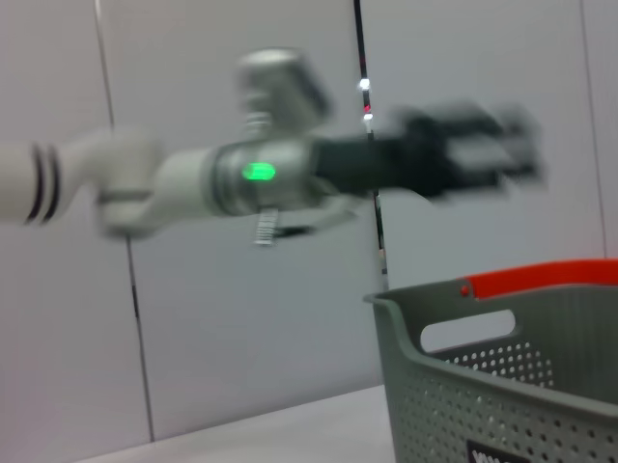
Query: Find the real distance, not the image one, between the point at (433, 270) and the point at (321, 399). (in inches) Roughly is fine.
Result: 10 inches
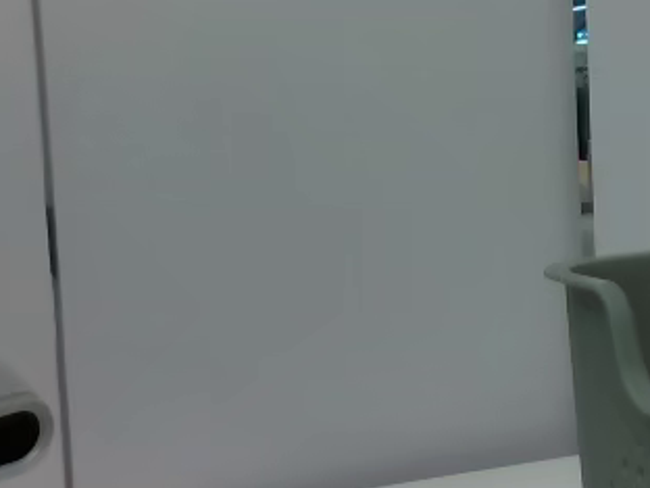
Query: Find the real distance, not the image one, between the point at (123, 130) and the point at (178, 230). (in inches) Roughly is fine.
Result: 3 inches
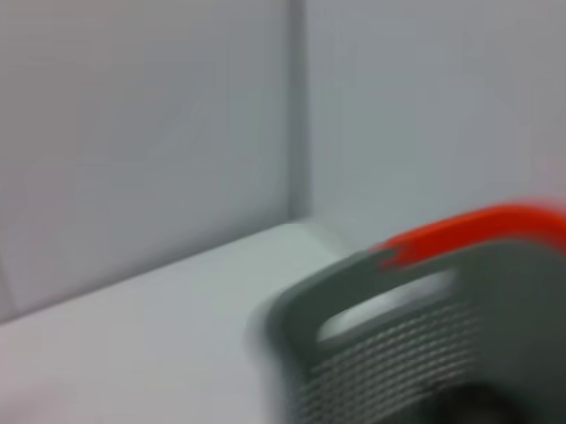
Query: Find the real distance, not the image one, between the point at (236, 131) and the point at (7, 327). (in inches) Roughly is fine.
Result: 13 inches
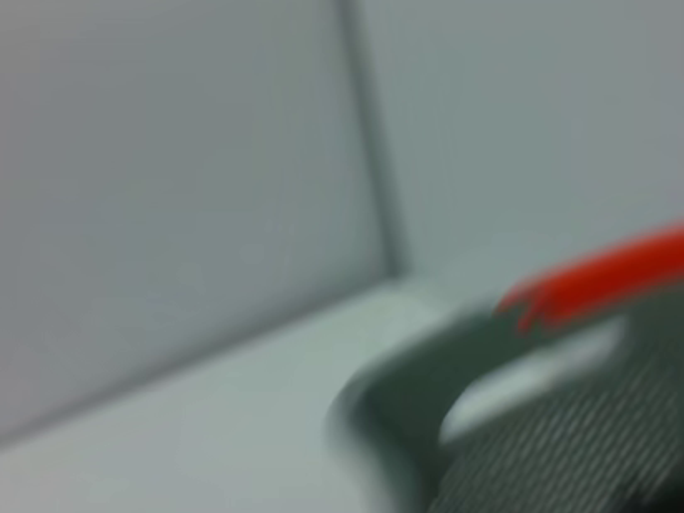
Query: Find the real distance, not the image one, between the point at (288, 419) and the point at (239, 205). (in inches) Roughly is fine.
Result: 7 inches
